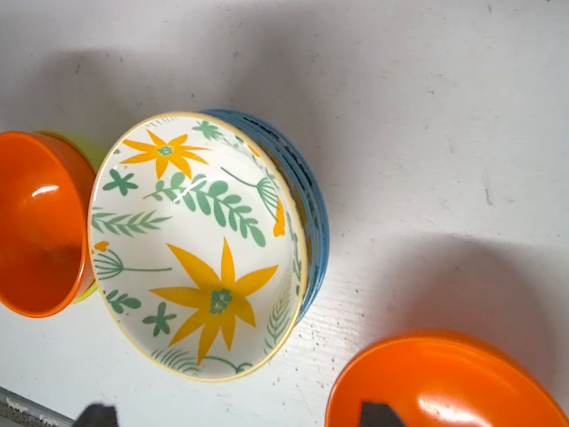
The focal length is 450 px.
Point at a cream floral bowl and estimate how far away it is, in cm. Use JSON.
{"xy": [196, 215], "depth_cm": 26.6}
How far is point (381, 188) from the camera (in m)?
0.264
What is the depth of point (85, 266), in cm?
27.1
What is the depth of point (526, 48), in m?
0.227
